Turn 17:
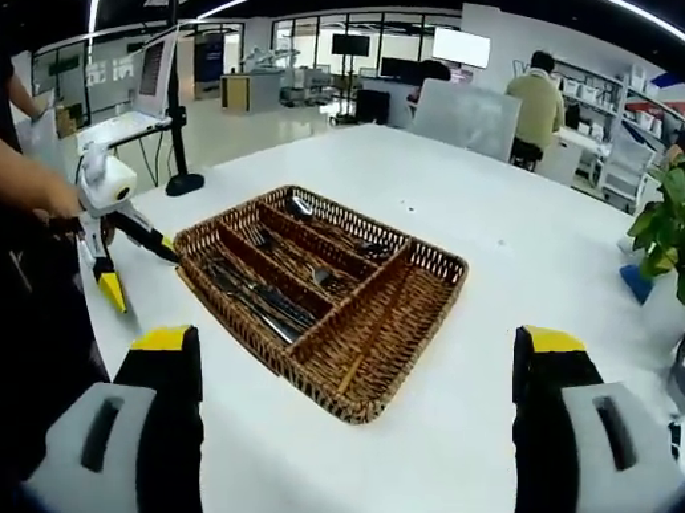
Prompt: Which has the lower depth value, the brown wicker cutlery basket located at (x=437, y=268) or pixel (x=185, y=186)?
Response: brown wicker cutlery basket located at (x=437, y=268)

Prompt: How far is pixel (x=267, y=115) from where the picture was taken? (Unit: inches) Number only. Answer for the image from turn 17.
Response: 175.6

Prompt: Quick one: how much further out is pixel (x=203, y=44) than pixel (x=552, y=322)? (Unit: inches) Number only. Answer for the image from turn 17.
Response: 154.7

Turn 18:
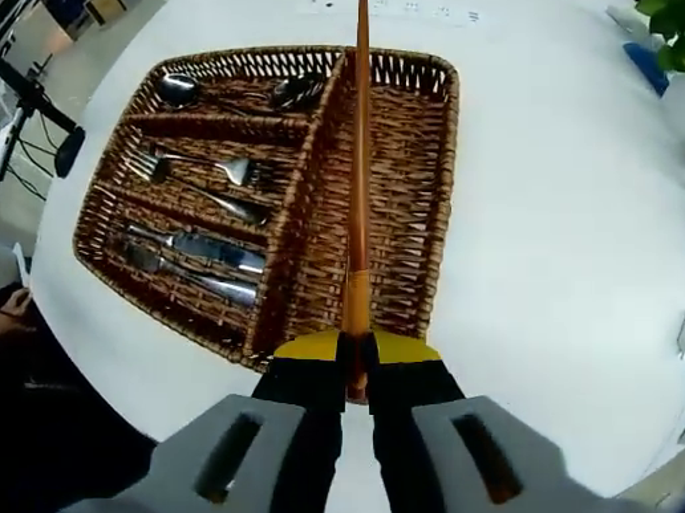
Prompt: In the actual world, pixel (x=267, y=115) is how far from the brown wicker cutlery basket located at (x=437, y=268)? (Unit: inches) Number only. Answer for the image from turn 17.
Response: 197.0

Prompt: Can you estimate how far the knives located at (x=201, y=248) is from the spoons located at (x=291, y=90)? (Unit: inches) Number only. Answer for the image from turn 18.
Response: 6.4

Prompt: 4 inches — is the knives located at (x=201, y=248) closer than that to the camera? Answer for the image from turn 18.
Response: Nope

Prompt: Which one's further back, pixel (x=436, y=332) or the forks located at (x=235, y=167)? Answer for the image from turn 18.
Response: forks located at (x=235, y=167)

